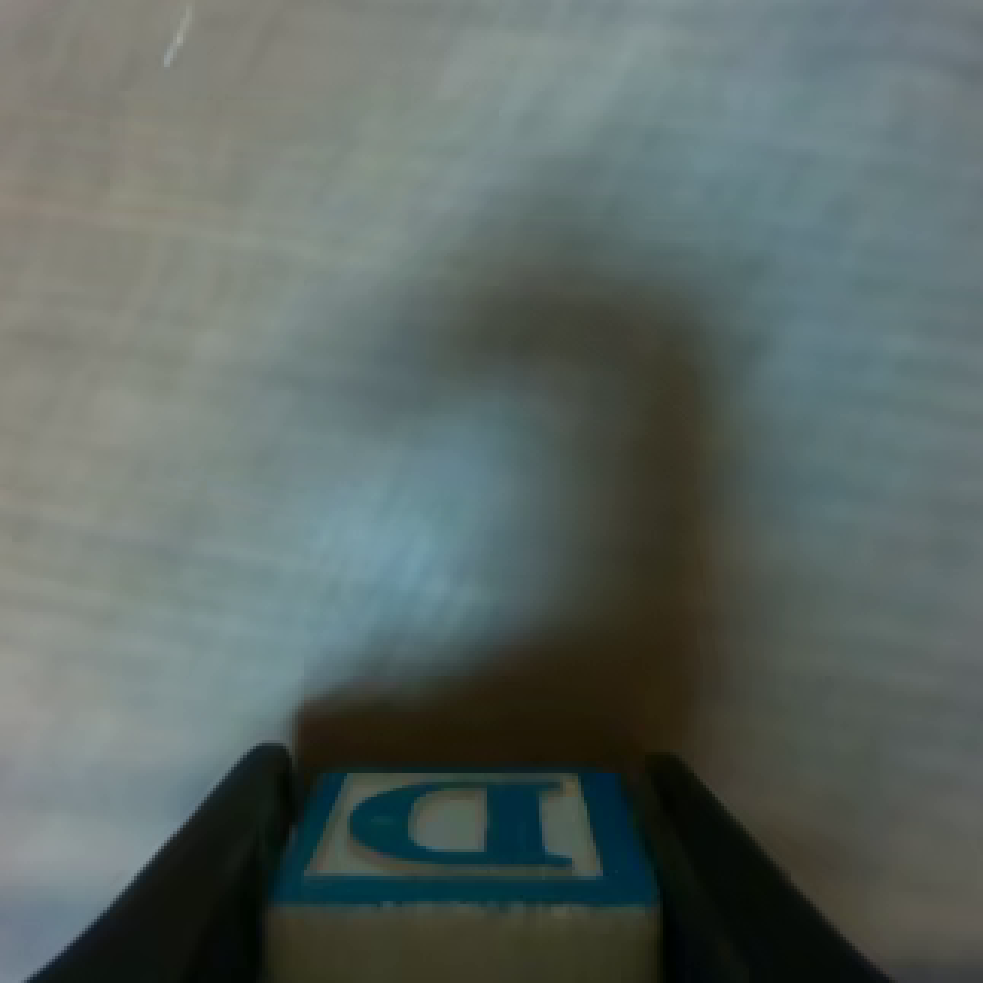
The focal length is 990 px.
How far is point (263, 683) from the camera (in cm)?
10.0
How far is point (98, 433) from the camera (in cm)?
10.1
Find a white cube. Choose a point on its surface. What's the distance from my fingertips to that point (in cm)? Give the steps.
Where the fingertips would meet: pixel (488, 801), depth ≈ 9.5 cm
White cube: pixel (470, 881), depth ≈ 7.2 cm
Ahead = object depth − fingertip depth = 7.2 − 9.5 = -2.3 cm
Right of the fingertips ≈ -0.1 cm
Down from the fingertips ≈ -0.2 cm
Distance = √(ahead² + right² + down²) = √((-2.3)² + (-0.1)² + (-0.2)²) = 2.3 cm
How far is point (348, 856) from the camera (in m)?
0.077
